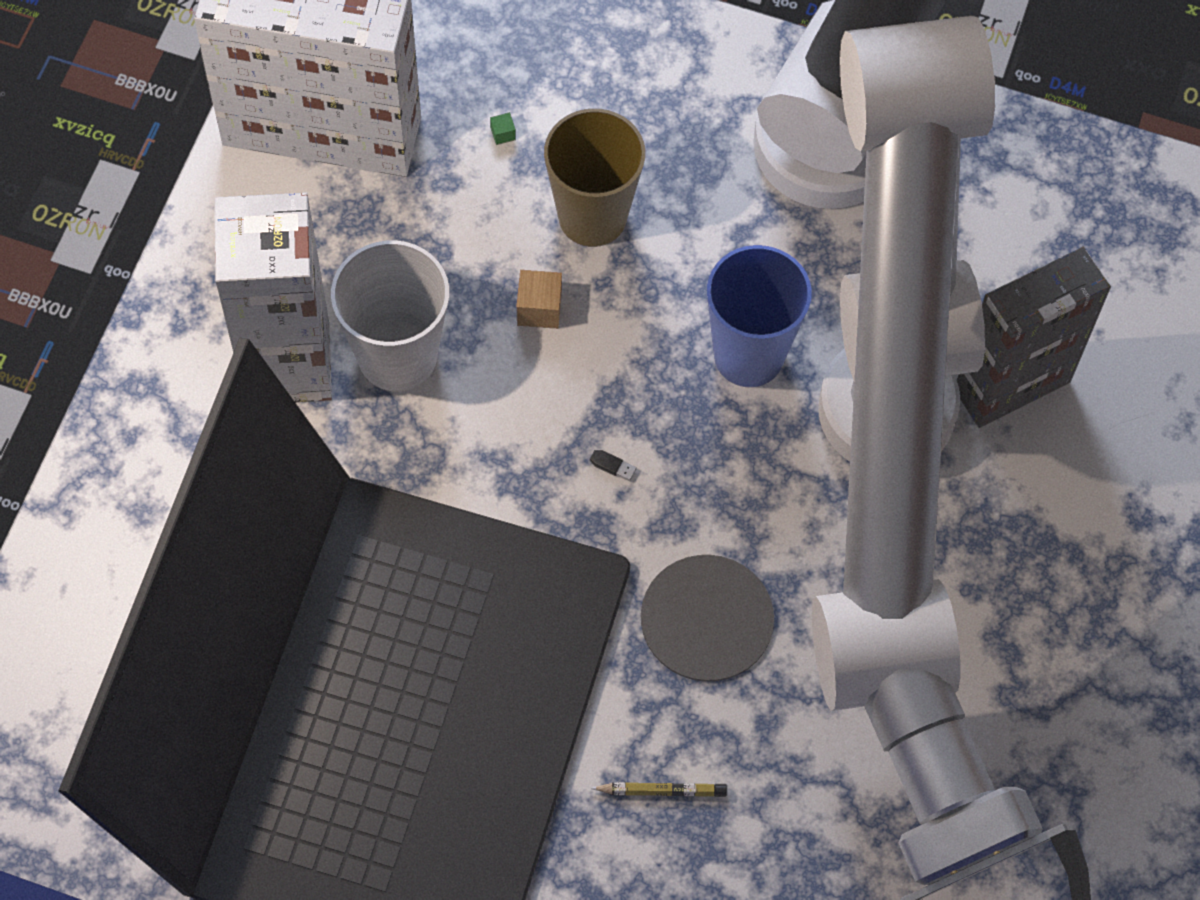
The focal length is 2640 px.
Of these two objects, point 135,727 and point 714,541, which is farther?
point 714,541

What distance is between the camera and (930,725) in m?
1.872

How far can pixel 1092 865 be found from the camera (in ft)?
6.493

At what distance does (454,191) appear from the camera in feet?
7.228

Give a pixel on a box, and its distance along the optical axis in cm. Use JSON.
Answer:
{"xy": [275, 287], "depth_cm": 193.8}

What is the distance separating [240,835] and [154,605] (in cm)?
22.8

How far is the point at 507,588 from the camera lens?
204.8cm

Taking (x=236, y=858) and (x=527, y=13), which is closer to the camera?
(x=236, y=858)

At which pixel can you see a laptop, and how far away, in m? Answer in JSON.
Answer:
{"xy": [339, 678], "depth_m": 2.014}

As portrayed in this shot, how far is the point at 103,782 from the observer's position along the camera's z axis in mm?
1801

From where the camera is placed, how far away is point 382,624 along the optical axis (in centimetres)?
203.3

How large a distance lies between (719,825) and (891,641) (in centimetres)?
21.8

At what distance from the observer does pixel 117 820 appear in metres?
1.827

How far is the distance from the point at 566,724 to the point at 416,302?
0.367 metres

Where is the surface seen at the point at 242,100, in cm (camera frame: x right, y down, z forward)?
(-29.0, -28.4, 214.1)

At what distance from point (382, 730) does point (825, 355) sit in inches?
18.79

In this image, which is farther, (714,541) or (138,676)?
(714,541)

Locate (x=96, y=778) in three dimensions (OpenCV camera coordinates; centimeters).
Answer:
(-34.2, 22.3, 179.2)

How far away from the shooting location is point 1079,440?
6.958ft
